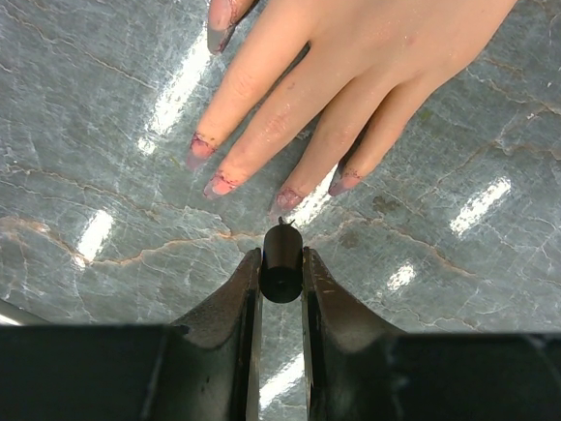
1. Give the 3D distance separating the surface at [103, 105] and the surface at [248, 207]. No need to be exact. Answer in a sentence.
The estimated distance from the surface at [248, 207] to the surface at [103, 105] is 0.08 m.
2. What's the z-distance of the surface at [243, 136] from the camera? No need to be exact. Answer in a sentence.
The surface at [243, 136] lies at roughly 0.15 m from the camera.
3. Tell me the distance from the camera to the surface at [385, 308]. No need to be exact. Answer in a sentence.
In this image, the depth of the surface at [385, 308] is roughly 0.22 m.
4. What distance separates the surface at [193, 36] from the camera? No need to be exact. Answer in a sentence.
The surface at [193, 36] lies at roughly 0.15 m from the camera.
5. Tell me the distance from the viewpoint to the surface at [122, 65]. No need to be exact. Answer in a sentence.
The estimated depth of the surface at [122, 65] from the camera is 0.16 m.
6. Out of the surface at [433, 324] and the surface at [103, 105], which one is the farther away? Answer in a sentence.
Between the surface at [103, 105] and the surface at [433, 324], the one that lies farther from the camera is the surface at [433, 324].
7. the depth at the surface at [248, 207]? No need to be exact. Answer in a sentence.
The z-distance from the camera to the surface at [248, 207] is 0.19 m.
